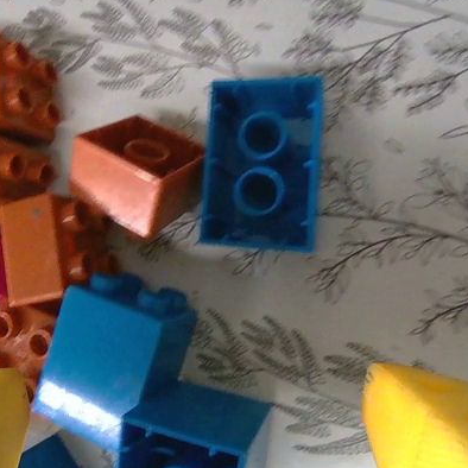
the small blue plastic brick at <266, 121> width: 31 mm.
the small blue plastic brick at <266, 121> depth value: 131 mm.
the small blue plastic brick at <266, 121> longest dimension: 47 mm.
